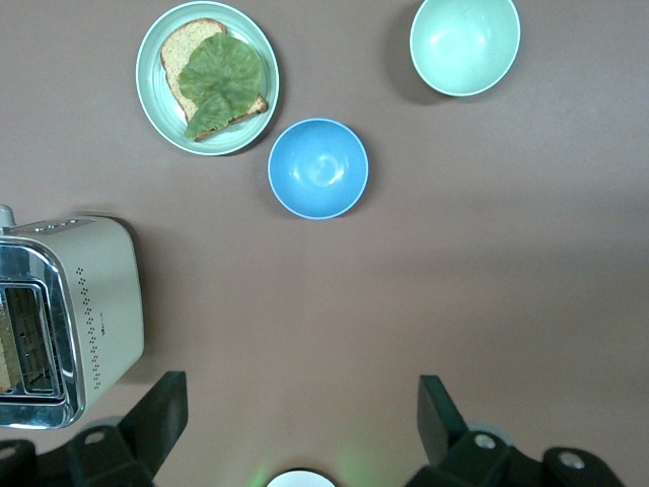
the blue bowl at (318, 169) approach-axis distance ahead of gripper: 41.9 centimeters
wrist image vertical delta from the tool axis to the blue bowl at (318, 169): 13.9 centimeters up
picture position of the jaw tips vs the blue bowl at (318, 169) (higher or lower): lower
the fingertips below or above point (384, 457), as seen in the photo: above
